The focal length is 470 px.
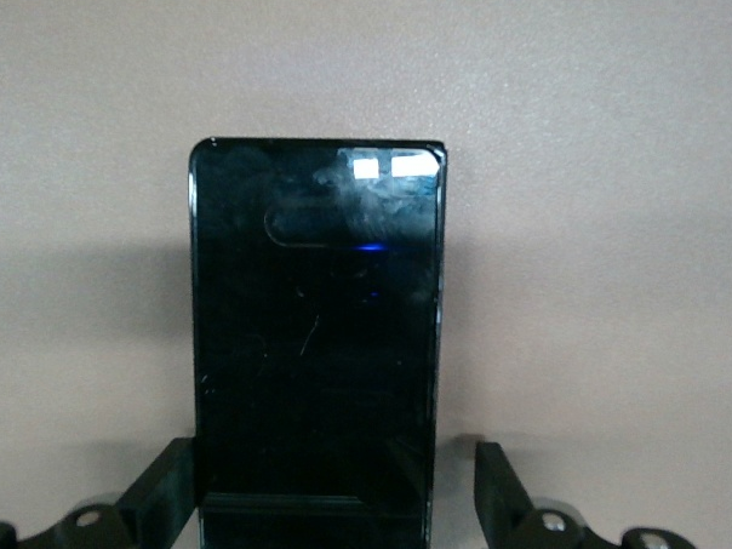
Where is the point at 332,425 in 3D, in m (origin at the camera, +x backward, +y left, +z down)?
(-0.128, 0.009, 0.041)

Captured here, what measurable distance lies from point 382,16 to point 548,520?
0.446ft

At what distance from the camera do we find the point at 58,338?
0.487ft

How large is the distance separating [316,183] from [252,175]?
1.6 centimetres

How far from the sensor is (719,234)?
138 millimetres

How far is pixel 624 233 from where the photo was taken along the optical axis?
139 millimetres

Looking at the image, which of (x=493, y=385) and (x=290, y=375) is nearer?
(x=290, y=375)

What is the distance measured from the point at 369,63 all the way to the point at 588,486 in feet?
0.489

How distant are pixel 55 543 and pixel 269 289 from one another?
71 millimetres

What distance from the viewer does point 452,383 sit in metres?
0.147

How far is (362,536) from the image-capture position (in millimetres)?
131

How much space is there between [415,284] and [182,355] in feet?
0.258

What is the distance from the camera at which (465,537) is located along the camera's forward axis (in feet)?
0.507

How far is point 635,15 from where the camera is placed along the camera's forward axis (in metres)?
0.130

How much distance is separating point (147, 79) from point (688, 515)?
0.715 feet

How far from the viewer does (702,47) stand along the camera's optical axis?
0.131 meters

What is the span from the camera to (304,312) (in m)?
0.124

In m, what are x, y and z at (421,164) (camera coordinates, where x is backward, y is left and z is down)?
(-0.118, -0.014, -0.028)

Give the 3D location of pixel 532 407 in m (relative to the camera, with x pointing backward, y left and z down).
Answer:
(-0.147, -0.053, 0.042)

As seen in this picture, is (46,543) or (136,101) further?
(136,101)
